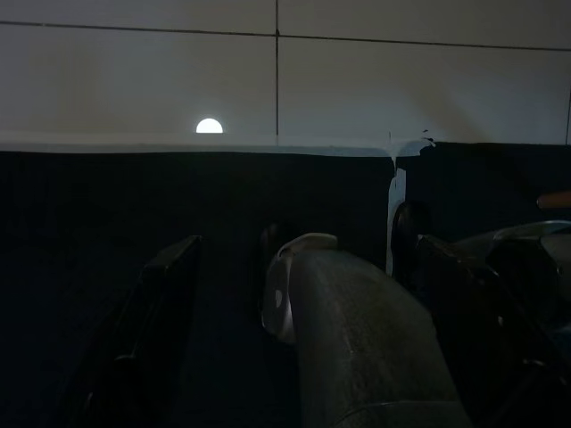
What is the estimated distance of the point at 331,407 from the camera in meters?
0.13

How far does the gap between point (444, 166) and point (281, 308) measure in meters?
0.53

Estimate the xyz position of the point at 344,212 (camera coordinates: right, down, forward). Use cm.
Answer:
(10.4, 0.1, 67.5)

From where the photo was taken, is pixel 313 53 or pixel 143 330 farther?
pixel 313 53

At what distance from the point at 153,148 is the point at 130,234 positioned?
0.504 ft

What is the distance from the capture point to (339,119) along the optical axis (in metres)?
0.66

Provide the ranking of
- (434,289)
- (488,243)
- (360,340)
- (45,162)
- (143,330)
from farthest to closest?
(45,162) > (488,243) > (360,340) > (434,289) > (143,330)

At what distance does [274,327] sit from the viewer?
0.32 metres

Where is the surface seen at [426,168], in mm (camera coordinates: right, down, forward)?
(262, -82, 688)

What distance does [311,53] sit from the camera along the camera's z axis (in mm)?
645

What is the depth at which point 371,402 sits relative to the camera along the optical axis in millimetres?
115

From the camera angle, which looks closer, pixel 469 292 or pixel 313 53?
pixel 469 292

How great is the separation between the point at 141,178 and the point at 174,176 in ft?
0.18

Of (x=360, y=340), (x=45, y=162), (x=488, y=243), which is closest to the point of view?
(x=360, y=340)

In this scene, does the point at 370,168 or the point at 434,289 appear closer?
the point at 434,289

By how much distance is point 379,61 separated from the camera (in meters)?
0.66

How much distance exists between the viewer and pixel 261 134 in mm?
646

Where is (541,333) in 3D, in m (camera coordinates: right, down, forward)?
(0.048, 0.023, 0.069)

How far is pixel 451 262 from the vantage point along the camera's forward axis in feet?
0.29

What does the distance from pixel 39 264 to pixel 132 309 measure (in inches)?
26.54

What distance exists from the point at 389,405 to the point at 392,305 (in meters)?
0.07

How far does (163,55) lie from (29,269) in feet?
1.41

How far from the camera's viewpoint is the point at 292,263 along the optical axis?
0.29 metres
